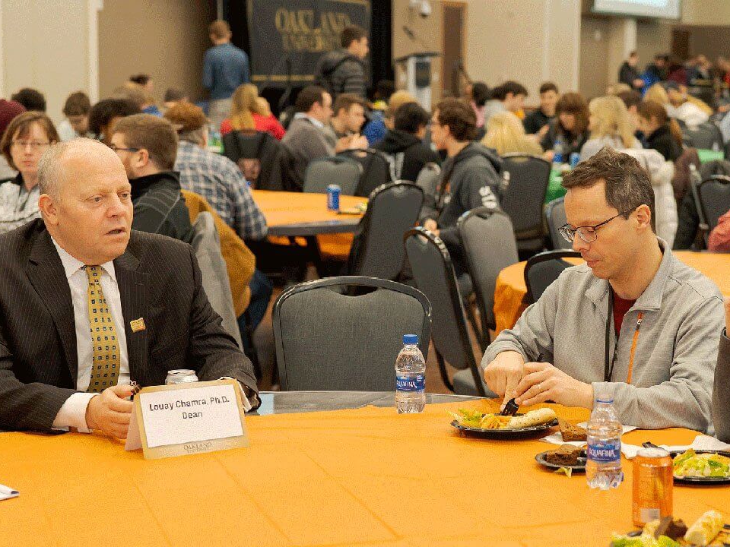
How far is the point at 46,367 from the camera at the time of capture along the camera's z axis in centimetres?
260

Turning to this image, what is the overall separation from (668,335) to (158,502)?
125cm

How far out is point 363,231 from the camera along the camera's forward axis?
5.70 metres

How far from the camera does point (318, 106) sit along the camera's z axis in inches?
356

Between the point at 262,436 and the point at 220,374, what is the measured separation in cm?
39

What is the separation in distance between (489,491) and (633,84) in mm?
18782

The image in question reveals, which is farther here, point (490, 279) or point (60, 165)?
point (490, 279)

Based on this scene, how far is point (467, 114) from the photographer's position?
632 cm

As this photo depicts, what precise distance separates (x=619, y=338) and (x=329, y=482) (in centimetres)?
94

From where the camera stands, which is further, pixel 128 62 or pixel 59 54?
pixel 128 62

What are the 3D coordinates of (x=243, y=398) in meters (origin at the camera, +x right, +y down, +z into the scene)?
(-0.26, 0.27, 2.40)

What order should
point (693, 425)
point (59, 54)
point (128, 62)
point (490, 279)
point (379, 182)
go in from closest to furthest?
point (693, 425)
point (490, 279)
point (379, 182)
point (59, 54)
point (128, 62)

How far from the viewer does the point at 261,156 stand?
8307 millimetres

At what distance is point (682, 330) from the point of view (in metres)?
2.51

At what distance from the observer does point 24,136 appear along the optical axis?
476 centimetres

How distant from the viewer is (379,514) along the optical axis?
73.2 inches

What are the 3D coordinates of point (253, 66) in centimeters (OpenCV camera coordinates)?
(-146, -272, 1443)

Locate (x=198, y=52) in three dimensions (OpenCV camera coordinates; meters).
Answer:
(-2.20, -2.93, 14.58)

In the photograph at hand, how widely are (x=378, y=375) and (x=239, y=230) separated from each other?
2441 millimetres

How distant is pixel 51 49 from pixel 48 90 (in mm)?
384

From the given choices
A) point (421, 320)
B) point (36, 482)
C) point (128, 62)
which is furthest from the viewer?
point (128, 62)

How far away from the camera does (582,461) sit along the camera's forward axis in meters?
2.07

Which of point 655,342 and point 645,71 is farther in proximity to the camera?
point 645,71
